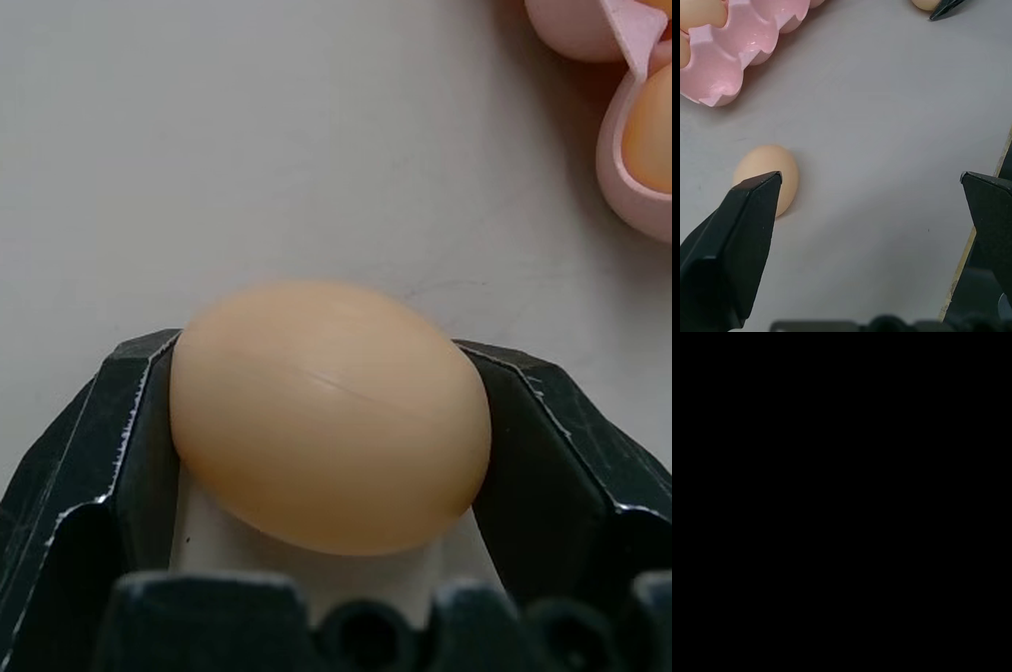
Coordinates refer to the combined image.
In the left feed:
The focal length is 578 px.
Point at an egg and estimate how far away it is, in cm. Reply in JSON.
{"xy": [329, 412], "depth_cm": 7.1}
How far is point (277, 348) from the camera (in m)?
0.074
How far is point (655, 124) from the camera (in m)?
0.106
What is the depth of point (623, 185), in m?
0.110
